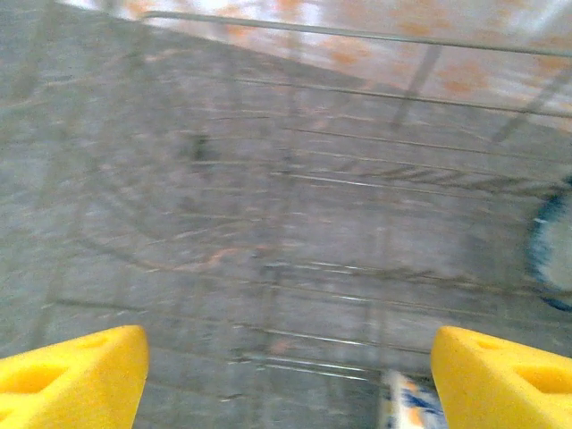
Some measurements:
how much left or right till im lined up with the blue-and-white bowl at (550,234)
A: left: 9.7 inches
B: right: 9.7 inches
B
From the wrist camera view, how far is the dish rack at (290,218) from the fingertips?
A: 11.7 inches
B: 5.6 inches
C: 2.7 inches
A
